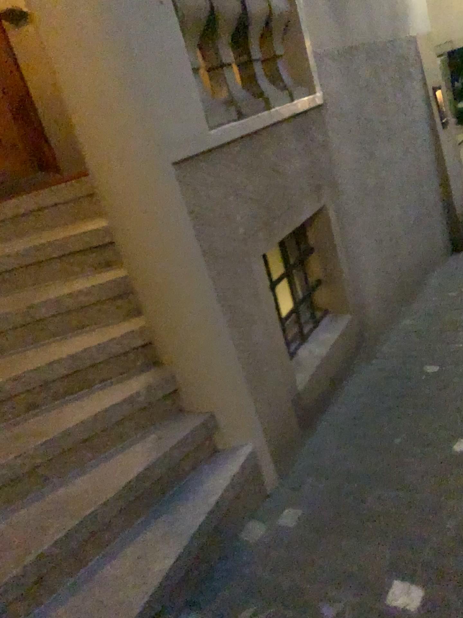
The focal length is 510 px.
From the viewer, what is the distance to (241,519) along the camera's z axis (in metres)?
1.98

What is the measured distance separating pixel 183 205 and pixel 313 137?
1327mm

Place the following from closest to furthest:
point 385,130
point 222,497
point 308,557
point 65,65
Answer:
point 65,65 → point 308,557 → point 222,497 → point 385,130

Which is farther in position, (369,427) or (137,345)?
(369,427)

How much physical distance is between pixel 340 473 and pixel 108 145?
61.7 inches

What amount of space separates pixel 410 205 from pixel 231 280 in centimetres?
312

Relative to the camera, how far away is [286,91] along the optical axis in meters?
2.67

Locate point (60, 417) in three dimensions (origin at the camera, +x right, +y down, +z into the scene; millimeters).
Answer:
(-600, 407, 1817)

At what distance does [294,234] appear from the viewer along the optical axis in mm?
2936

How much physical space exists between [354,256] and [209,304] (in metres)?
1.74

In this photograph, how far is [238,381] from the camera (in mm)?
2008

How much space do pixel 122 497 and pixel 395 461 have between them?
44.9 inches

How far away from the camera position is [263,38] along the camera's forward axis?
255cm

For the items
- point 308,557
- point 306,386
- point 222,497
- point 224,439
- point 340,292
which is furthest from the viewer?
point 340,292

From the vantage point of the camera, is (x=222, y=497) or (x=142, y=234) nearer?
(x=142, y=234)

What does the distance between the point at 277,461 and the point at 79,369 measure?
0.97 m

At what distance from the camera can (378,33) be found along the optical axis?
4.00 meters

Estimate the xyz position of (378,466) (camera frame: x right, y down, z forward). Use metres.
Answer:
(0.62, 0.68, 2.15)

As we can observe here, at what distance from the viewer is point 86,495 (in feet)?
5.53

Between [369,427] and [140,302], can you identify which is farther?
[369,427]

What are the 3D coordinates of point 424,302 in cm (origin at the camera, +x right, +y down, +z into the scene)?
(154, 0, 409)

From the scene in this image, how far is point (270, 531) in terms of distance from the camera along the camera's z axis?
190 cm

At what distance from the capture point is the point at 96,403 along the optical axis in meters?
1.86
